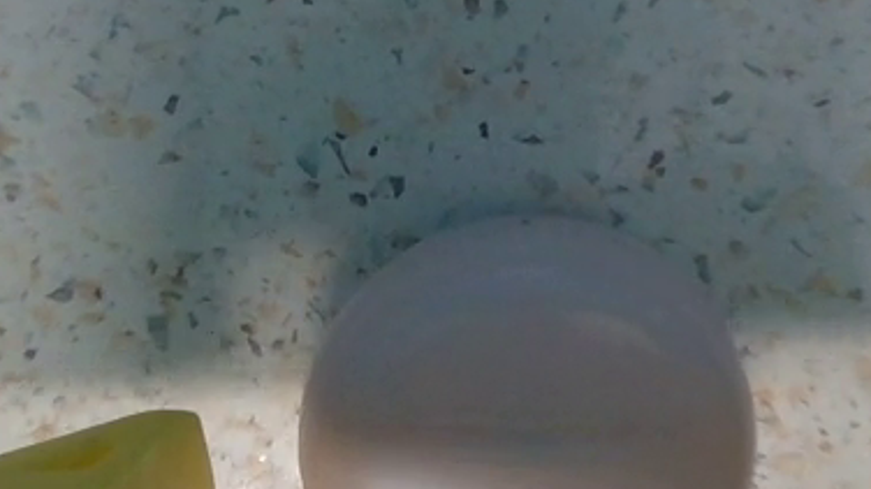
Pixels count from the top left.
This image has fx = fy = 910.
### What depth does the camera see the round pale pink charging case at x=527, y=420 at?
It's roughly 9.1 centimetres from the lens.

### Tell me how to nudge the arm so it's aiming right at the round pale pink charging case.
0.2 centimetres left and 0.5 centimetres up, roughly.

